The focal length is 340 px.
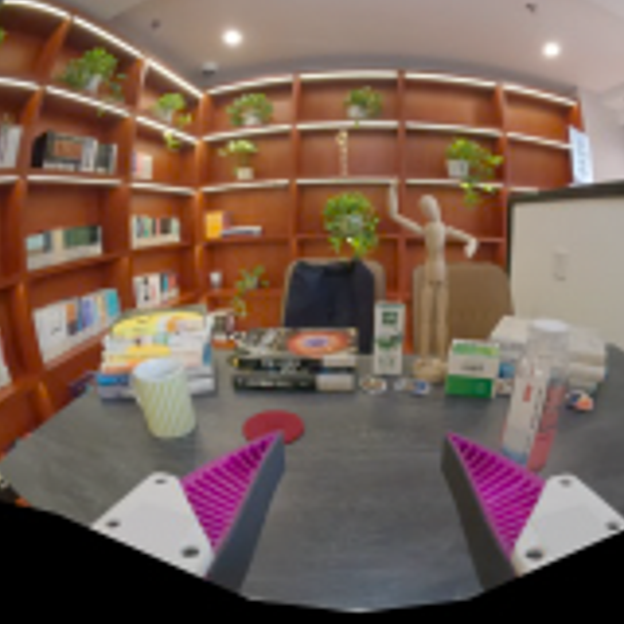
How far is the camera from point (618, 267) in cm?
59.1

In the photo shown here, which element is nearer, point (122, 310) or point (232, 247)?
point (122, 310)

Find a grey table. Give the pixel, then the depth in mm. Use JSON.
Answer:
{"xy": [372, 454], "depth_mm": 397}

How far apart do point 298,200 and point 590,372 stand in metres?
2.438

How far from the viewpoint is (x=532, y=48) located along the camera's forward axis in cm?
139.6

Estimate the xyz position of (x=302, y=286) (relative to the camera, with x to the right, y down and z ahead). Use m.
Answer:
(-0.037, -0.092, 1.235)

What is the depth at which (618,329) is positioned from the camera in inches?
23.56

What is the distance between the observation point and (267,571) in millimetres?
229

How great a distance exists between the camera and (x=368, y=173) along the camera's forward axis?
2411mm

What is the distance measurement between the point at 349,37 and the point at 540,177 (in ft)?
5.997

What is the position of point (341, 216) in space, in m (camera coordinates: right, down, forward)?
(0.193, -0.667, 2.314)

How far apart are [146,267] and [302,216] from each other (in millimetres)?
1264

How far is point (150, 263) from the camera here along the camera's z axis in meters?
2.327

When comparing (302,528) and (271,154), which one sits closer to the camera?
(302,528)

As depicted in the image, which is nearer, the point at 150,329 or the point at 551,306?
the point at 150,329

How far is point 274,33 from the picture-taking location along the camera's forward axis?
1707 millimetres

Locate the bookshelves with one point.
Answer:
[40,220]

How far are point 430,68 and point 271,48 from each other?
1.215 meters

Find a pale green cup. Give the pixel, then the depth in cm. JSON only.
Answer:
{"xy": [165, 399], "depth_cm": 41.9}

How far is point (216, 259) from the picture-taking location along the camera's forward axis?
2856mm
